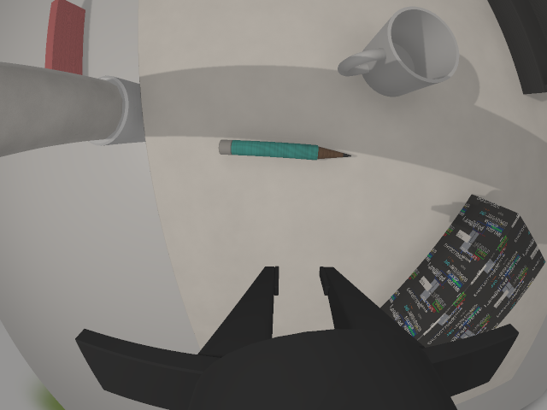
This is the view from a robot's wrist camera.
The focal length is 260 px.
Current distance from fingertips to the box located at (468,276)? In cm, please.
The Euclidean distance from the gripper fingertips to the box located at (468,276) is 21.7 centimeters.
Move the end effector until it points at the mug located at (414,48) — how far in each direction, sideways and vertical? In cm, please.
To point right at the mug located at (414,48), I need to shift 13.5 centimeters right and 17.0 centimeters up.
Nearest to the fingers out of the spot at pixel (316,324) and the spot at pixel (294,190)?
Of the spot at pixel (294,190) and the spot at pixel (316,324), the fingertips are closer to the spot at pixel (294,190).
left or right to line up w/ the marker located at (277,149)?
The lateral correction needed for the marker located at (277,149) is to the left.
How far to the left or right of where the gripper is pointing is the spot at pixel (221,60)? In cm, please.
The left/right gap between the gripper fingers and the spot at pixel (221,60) measures 7.4 centimeters left.
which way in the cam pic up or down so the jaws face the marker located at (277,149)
To line up on the marker located at (277,149), the camera view shows the gripper should go up.
